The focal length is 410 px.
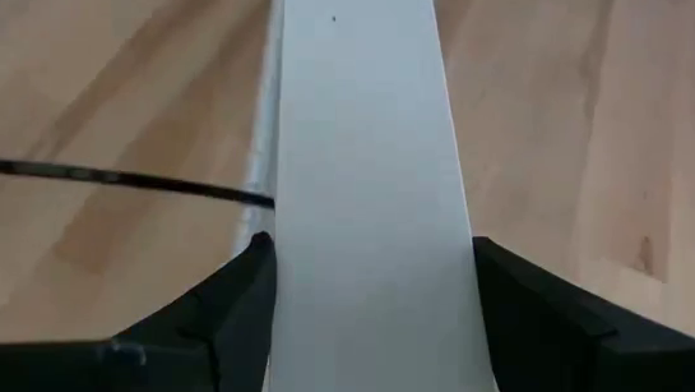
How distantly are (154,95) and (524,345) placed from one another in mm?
221

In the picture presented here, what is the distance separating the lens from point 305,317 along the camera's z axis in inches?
3.52

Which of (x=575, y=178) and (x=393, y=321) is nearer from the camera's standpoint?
(x=393, y=321)

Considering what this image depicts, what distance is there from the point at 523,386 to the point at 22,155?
0.243 metres

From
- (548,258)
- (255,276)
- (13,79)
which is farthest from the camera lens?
(13,79)

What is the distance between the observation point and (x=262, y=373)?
87 millimetres

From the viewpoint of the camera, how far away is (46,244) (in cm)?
18.5

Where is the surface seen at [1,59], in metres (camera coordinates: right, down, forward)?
(-0.202, -0.080, 0.233)

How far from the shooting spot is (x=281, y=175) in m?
0.102

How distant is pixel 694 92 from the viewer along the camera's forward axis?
24.8cm

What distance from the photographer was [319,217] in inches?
3.87

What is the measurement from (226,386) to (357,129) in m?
0.067

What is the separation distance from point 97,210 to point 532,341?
0.195m

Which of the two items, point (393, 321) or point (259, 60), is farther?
point (259, 60)

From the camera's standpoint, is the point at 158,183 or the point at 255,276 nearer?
the point at 255,276

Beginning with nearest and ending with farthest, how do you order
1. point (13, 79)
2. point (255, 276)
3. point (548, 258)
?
point (255, 276), point (548, 258), point (13, 79)

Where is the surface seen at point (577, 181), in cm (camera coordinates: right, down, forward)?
(11.9, -0.7, 21.7)

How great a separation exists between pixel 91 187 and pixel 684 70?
1.132 feet

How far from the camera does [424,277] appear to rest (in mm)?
94

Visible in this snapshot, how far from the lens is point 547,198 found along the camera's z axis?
0.211 meters

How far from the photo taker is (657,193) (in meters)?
0.217

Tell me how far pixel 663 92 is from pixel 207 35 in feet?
0.905

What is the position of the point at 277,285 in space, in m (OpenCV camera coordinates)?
(-0.016, 0.020, 0.092)
